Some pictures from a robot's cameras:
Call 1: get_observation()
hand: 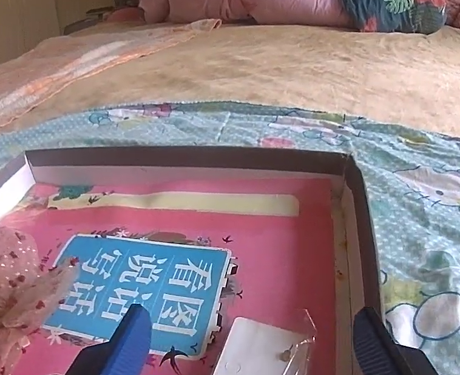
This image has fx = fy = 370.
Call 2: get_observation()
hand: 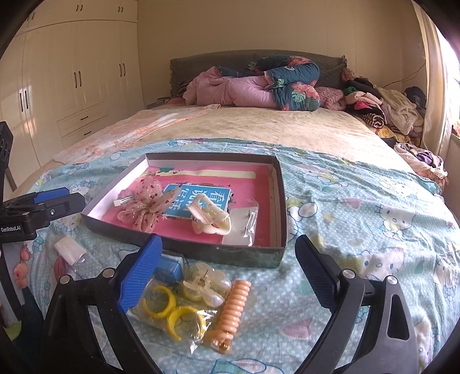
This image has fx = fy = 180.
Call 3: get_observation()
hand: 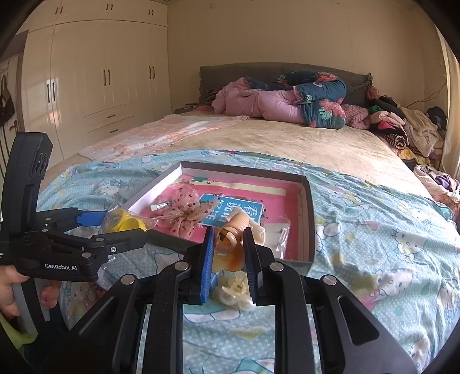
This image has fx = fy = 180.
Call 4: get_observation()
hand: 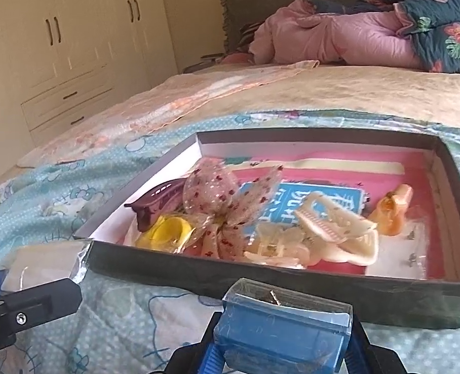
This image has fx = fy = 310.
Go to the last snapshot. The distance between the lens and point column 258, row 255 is eighteen centimetres.
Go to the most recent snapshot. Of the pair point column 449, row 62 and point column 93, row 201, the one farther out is point column 449, row 62.
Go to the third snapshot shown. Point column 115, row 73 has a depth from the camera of one hundred fifty-eight centimetres.
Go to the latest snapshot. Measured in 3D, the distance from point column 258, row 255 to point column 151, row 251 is seven centimetres.
